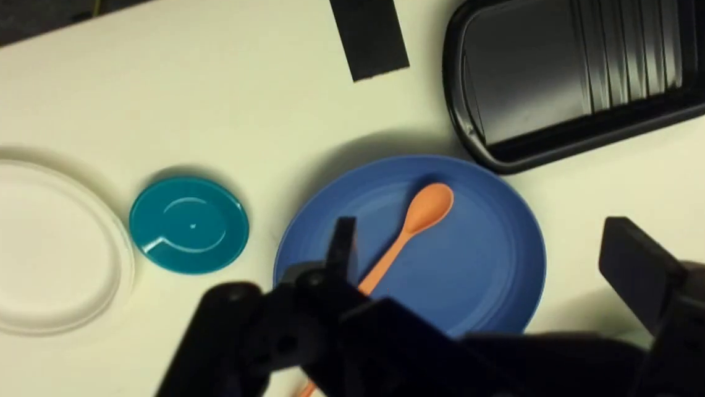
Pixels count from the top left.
Input: gripper aperture needed for the small teal lid located at x=189, y=224? Measure in inches.
Output: 3.9
Input: How far away from the viewer does the white plate located at x=48, y=248 sit? Measure in inches.
Output: 15.8
Input: Find the distance between the small teal lid located at x=189, y=224 and the black tray located at x=523, y=69. Measure in inches.
Output: 12.8
